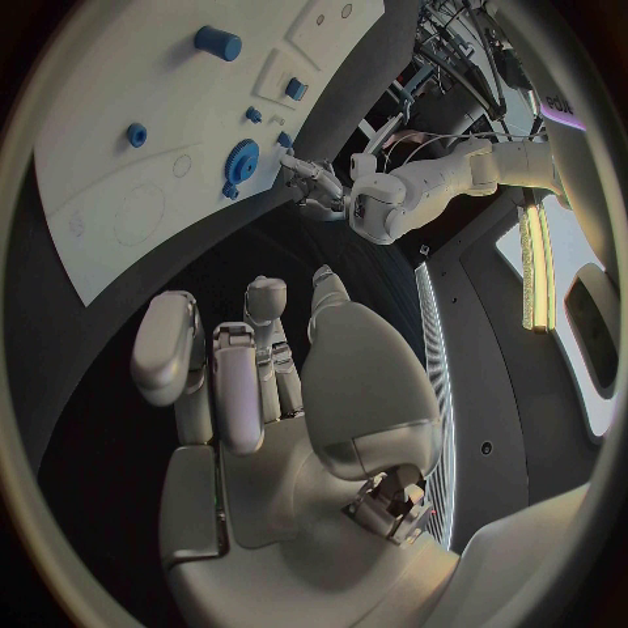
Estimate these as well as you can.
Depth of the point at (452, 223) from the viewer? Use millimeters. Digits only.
2060

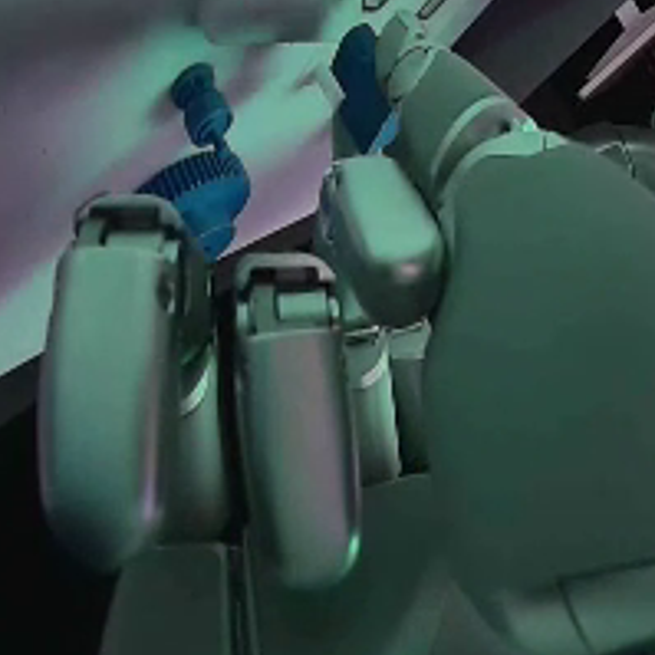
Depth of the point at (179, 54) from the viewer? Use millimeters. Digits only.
109

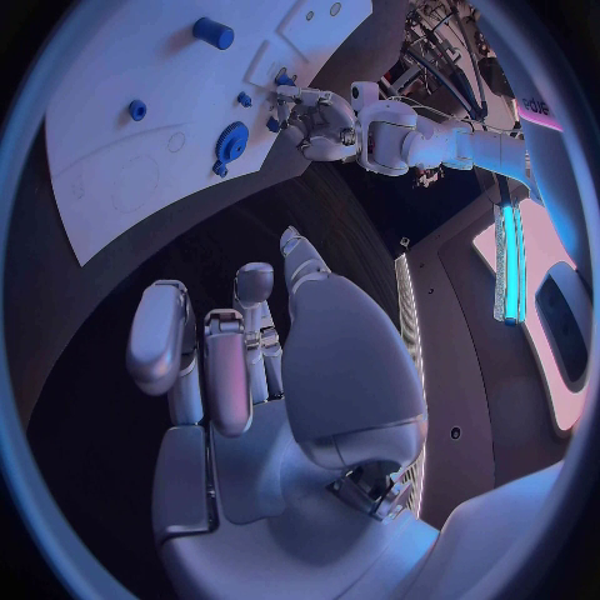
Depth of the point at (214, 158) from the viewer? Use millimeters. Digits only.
212

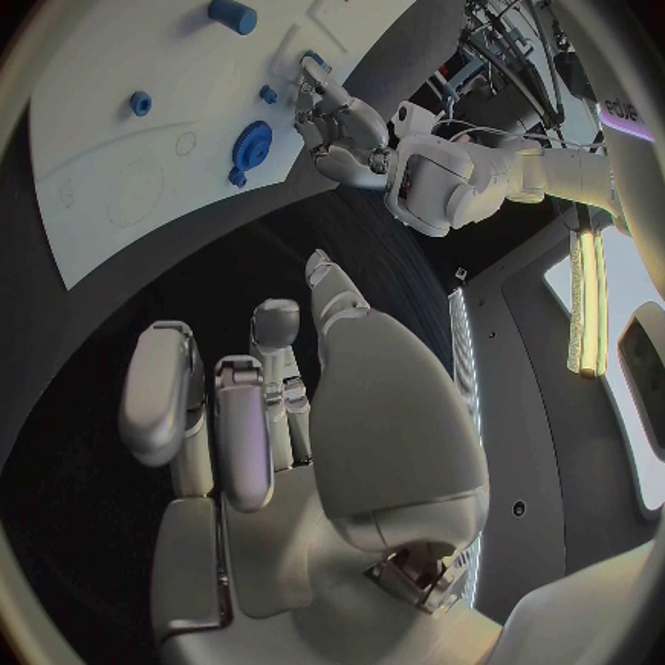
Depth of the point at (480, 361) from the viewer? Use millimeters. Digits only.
1617

